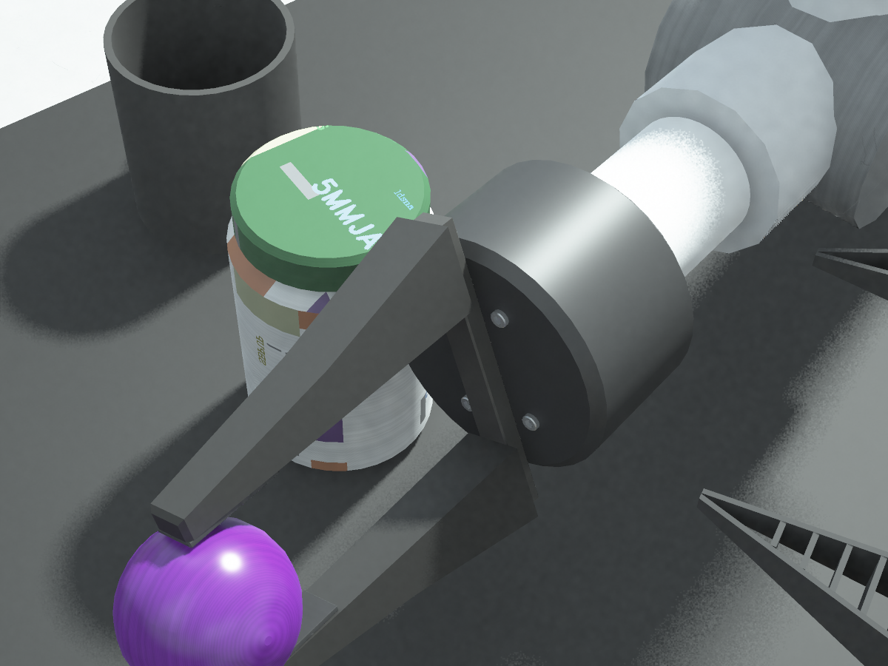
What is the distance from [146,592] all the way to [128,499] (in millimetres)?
191

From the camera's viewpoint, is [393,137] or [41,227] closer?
[41,227]

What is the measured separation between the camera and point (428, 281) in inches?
13.18

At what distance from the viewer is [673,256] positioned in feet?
1.188

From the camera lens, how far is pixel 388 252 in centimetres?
33.9

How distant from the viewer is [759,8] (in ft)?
1.422

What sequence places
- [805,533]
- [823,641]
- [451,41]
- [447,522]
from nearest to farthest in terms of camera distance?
[805,533], [447,522], [823,641], [451,41]

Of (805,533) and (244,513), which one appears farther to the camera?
(244,513)

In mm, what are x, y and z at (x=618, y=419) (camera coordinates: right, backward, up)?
(46, -362, -23)

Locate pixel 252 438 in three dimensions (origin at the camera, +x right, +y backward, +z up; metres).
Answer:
(-0.043, -0.309, -0.024)

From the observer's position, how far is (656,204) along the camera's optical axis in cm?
38.6

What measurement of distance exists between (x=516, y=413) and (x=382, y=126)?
0.266 meters

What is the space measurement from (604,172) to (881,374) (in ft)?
0.622

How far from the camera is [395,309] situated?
1.079ft

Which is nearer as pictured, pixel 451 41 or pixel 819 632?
pixel 819 632

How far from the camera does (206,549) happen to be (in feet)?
0.989

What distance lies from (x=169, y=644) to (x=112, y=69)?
0.275m

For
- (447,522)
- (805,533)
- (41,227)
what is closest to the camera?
(805,533)

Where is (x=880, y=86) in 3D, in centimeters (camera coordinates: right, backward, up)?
(13.2, -41.6, 7.4)

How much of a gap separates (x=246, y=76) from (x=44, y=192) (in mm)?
98

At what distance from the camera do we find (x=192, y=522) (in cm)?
29.9

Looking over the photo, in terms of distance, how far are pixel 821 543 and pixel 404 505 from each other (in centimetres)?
10.7

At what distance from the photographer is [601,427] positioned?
35.5 centimetres
